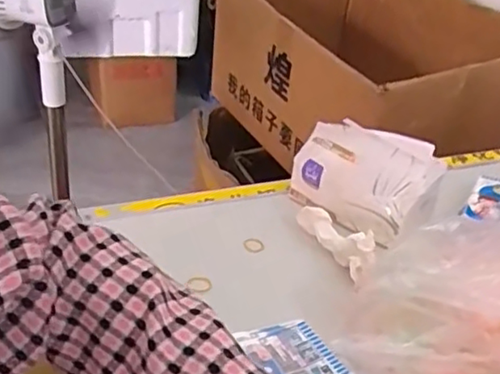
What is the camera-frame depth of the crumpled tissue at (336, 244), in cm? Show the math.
Opposite edges: (304, 206), (365, 269)
Actual size across the line of sight: about 8.4 cm
Size in pixels = sqrt((365 - 304)^2 + (269 - 206)^2) = 88 px
Focal length: about 610 px
Distance = focal length * actual size / size in pixels = 610 * 8.4 / 88 = 58.2 cm
